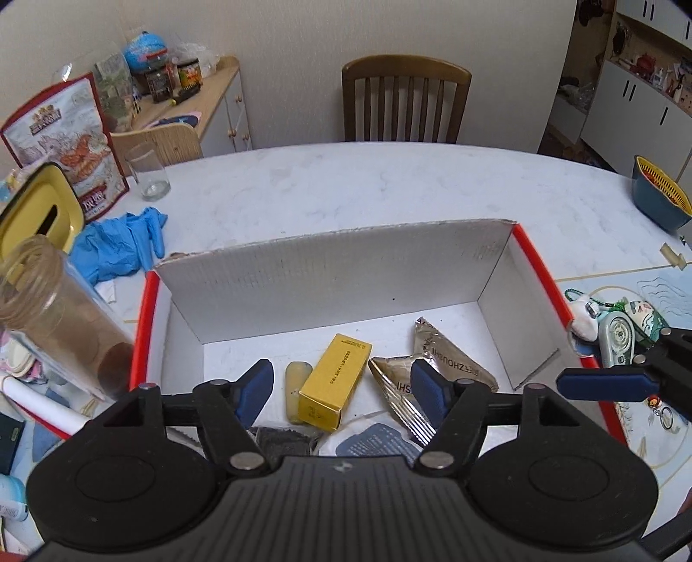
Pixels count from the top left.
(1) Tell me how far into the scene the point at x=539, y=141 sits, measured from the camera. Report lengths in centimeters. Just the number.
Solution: 118.9
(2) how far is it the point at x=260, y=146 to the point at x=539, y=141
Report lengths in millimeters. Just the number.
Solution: 1240
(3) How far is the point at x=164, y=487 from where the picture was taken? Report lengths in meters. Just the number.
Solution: 0.046
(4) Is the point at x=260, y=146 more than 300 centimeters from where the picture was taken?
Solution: no
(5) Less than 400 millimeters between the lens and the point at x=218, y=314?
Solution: yes
